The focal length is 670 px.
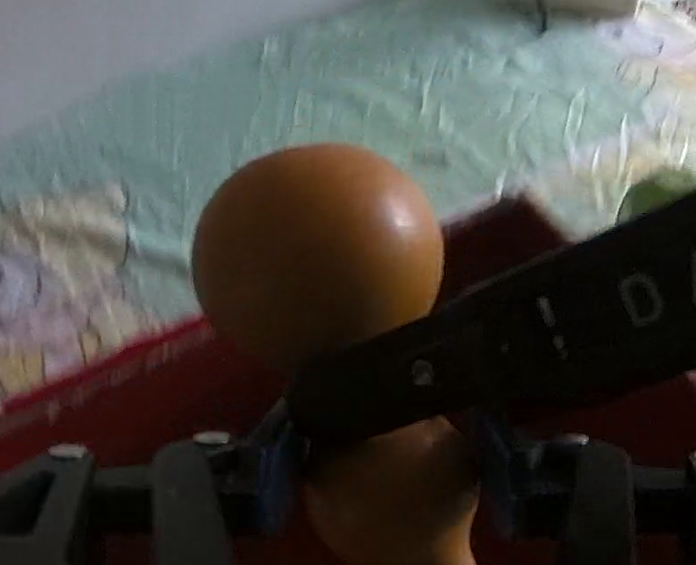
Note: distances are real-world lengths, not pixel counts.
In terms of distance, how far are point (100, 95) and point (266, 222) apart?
0.522 metres

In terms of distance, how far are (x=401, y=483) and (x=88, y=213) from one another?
1.381ft

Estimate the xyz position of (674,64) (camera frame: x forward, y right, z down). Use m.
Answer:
(0.565, 0.314, -0.211)

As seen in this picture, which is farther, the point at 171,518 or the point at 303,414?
the point at 303,414

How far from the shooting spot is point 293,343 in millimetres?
128

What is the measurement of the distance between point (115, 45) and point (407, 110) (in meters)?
0.269

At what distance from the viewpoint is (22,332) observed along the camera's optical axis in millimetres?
410

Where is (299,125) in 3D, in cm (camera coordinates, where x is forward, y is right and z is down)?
(52.8, -4.0, -12.7)

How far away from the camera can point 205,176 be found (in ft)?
1.628

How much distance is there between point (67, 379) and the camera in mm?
240

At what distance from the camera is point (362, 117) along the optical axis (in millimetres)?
528

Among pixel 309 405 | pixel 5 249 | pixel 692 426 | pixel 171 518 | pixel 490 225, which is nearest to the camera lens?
pixel 171 518

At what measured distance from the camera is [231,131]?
52.7 centimetres

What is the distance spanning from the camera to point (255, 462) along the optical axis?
10.5cm

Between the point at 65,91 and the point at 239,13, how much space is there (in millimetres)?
178

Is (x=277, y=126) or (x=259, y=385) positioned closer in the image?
(x=259, y=385)

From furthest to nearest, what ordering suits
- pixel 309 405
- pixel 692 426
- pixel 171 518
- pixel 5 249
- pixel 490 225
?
pixel 5 249, pixel 490 225, pixel 692 426, pixel 309 405, pixel 171 518

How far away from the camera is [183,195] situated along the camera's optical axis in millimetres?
484

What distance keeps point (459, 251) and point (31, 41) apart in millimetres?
429

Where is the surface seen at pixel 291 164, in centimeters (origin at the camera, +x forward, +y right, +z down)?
(12.4, -1.1, -2.2)

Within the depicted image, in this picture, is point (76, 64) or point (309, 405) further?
point (76, 64)

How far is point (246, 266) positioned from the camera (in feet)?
0.406
